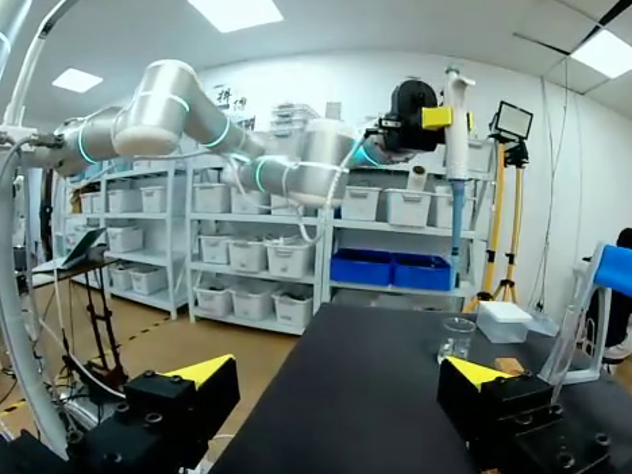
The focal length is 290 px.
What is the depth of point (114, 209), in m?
2.30
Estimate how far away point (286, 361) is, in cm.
48.9
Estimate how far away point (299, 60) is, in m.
2.28
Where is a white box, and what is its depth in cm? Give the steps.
Position in the image: (408, 207)
Edges: (386, 206), (428, 210)
Span in the image = √((428 − 386)² + (210 − 206)²) = 42 px
Physical span ≈ 27.6 cm
Distance from the camera = focal length × physical span ÷ span in the image = 290 × 27.6 ÷ 42 = 190.6 cm
